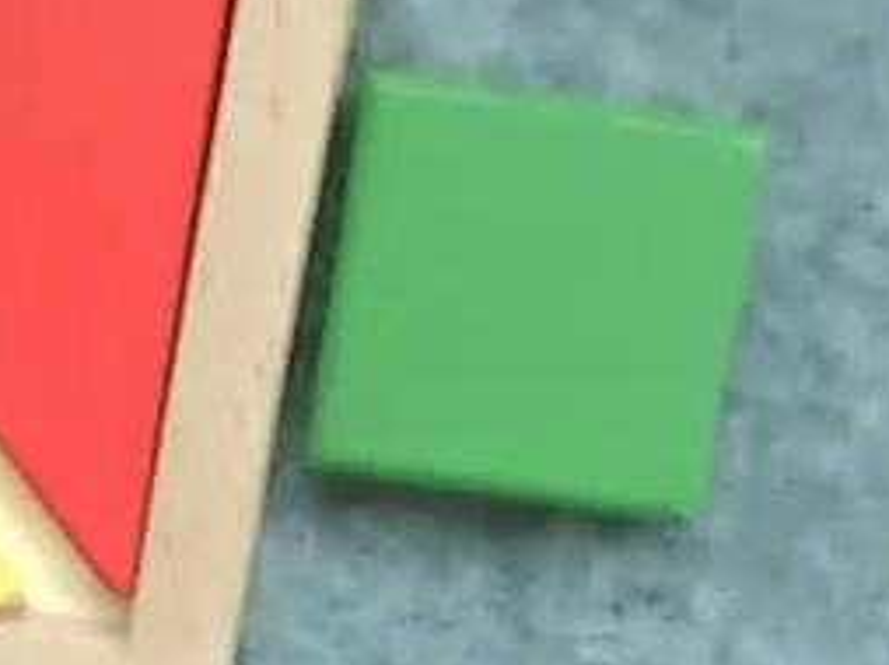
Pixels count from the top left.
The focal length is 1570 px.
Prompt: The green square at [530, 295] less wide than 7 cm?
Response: yes

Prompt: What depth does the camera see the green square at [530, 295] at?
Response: 13.6 cm

